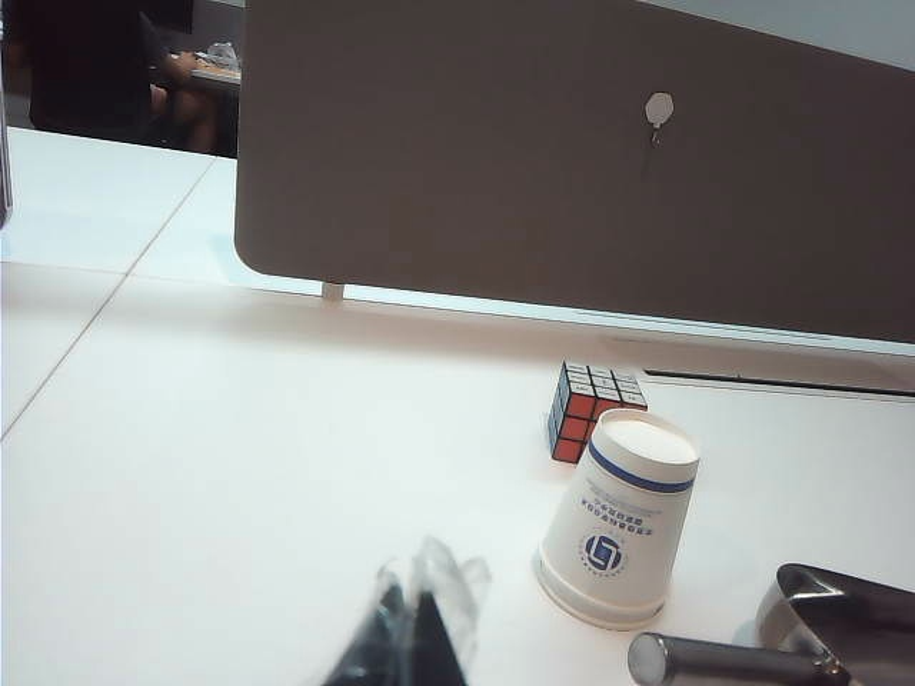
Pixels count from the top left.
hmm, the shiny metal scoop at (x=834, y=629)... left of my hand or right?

Right

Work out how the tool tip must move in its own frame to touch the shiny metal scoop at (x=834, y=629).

Right: 19.8 cm, down: 21.5 cm and forward: 16.2 cm

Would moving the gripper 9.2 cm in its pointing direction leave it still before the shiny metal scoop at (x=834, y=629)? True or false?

True

